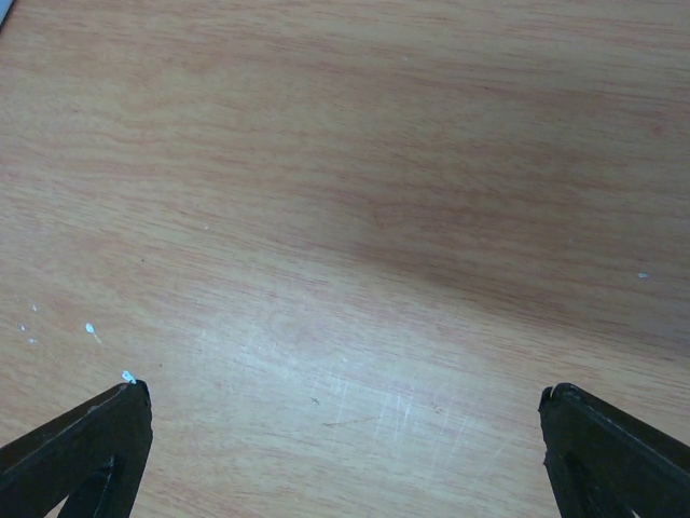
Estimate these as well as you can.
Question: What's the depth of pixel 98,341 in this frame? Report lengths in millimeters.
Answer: 196 mm

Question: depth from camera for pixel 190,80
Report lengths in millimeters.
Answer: 171 mm

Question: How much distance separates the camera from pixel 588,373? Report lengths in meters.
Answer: 0.142 m

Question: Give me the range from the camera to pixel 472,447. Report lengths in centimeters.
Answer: 15.5 cm

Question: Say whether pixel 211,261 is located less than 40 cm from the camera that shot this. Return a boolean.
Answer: true

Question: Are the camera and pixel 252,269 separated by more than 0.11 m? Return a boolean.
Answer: true

